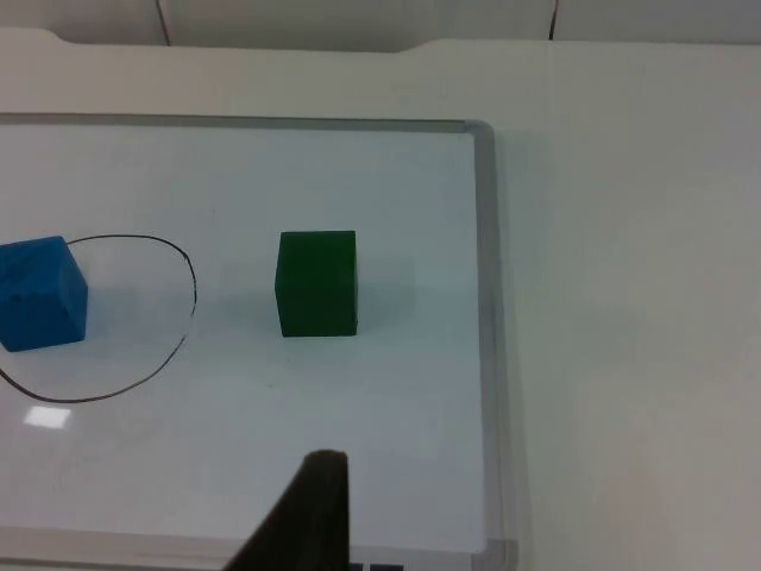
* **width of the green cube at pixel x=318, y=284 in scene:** 1.9 inches
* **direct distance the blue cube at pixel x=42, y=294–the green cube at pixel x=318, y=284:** 6.5 inches
